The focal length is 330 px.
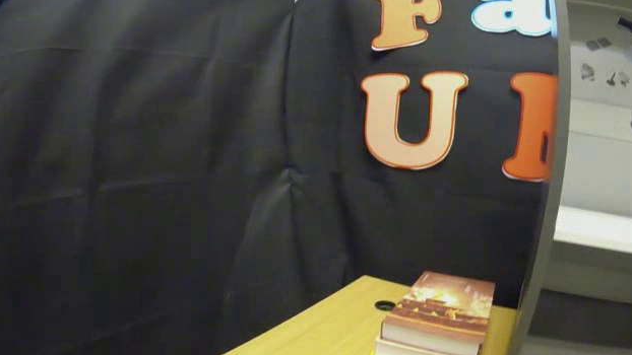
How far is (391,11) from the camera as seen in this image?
36.46 inches

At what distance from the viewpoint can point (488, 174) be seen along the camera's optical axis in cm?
73.8

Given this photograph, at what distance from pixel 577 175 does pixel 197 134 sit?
3.044 ft

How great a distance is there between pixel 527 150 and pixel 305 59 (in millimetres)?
803

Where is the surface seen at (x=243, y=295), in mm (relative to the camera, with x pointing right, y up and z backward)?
(-247, -406, -948)

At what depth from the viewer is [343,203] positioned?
3.420 feet

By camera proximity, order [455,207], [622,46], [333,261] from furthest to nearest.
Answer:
[333,261], [455,207], [622,46]

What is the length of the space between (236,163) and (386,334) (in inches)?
27.25

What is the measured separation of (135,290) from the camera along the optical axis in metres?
0.718

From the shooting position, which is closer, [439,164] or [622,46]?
[622,46]

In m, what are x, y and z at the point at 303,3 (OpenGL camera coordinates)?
(-0.101, 0.776, -1.113)

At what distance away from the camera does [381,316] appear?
68.9 centimetres

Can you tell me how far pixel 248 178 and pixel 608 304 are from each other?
0.999 metres

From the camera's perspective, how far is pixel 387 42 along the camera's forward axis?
93.9 centimetres

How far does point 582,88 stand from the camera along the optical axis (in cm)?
47.4

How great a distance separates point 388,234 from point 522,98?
22.87 inches

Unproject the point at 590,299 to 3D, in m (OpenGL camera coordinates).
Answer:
(0.509, -0.255, -0.406)

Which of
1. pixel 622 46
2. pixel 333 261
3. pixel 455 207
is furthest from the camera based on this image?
pixel 333 261

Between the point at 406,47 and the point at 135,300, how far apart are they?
1.111m

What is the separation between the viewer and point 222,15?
0.896 meters

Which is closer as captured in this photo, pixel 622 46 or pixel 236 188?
pixel 622 46

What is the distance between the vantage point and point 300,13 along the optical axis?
1.115 metres

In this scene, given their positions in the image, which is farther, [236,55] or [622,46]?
[236,55]
